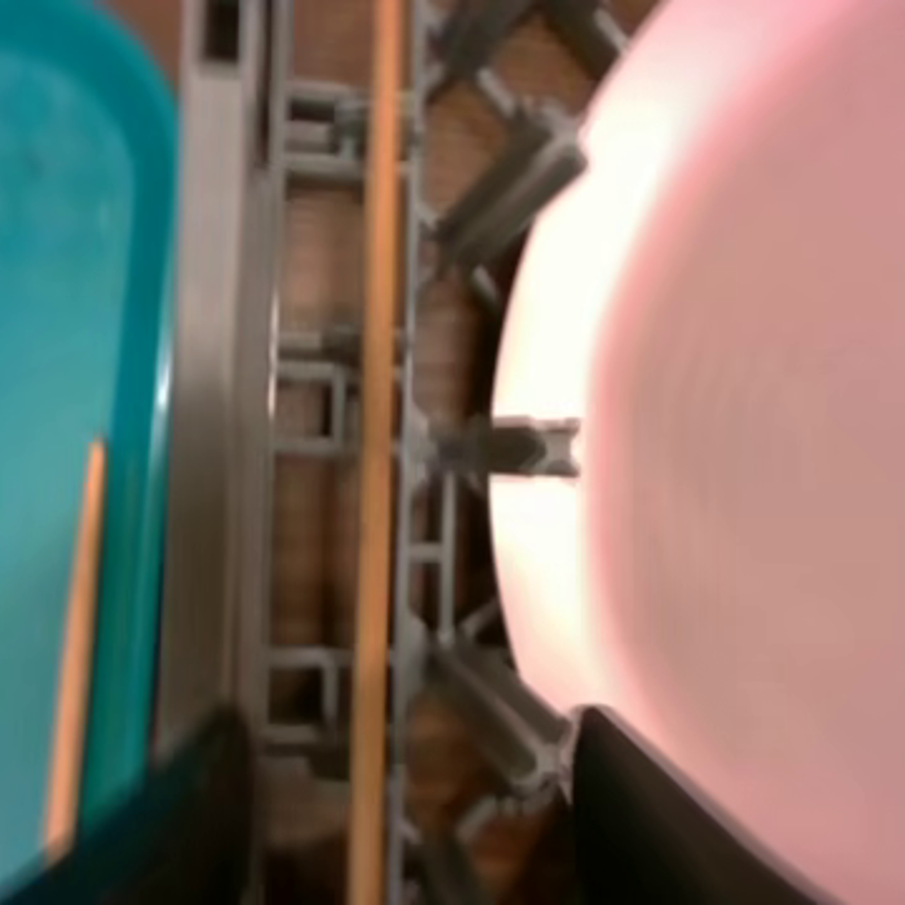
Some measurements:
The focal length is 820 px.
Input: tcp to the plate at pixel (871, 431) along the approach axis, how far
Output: 12.7 centimetres
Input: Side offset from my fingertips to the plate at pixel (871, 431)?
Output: 12.2 centimetres right
